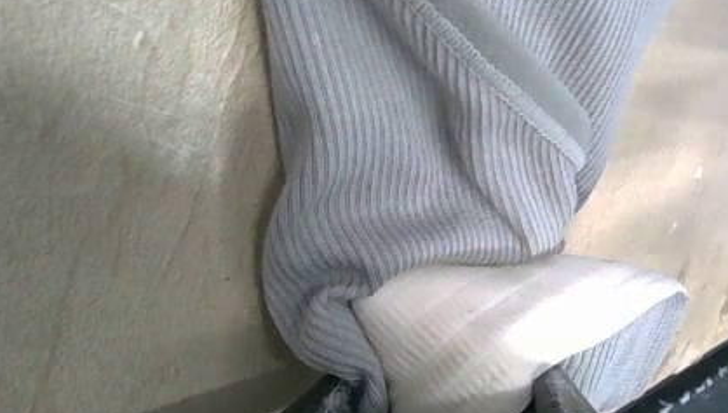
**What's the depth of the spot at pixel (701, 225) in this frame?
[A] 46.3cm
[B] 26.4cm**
[B] 26.4cm

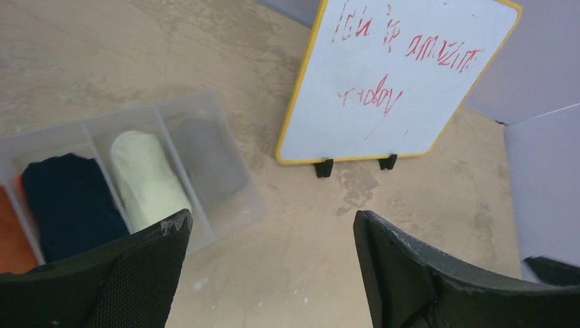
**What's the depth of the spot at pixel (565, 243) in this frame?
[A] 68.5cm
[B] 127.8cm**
[A] 68.5cm

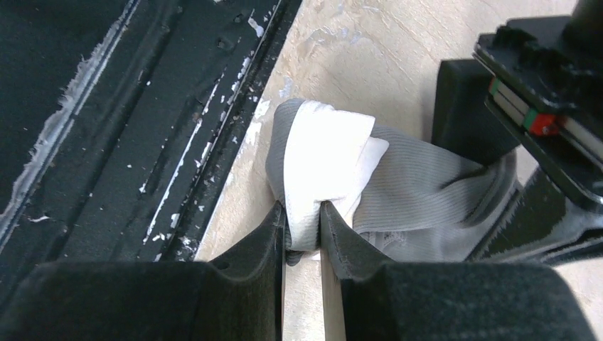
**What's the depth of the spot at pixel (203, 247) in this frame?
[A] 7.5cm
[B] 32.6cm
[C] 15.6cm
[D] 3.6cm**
[C] 15.6cm

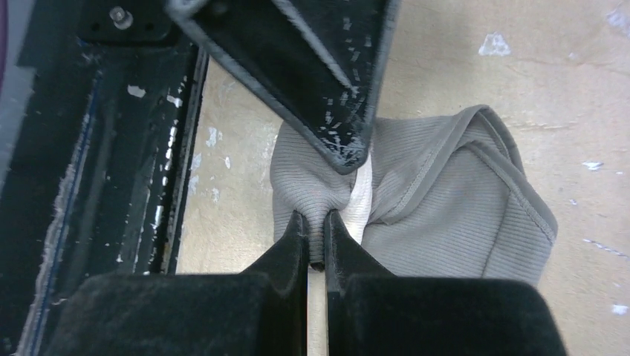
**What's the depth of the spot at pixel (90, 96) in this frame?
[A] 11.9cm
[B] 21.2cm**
[B] 21.2cm

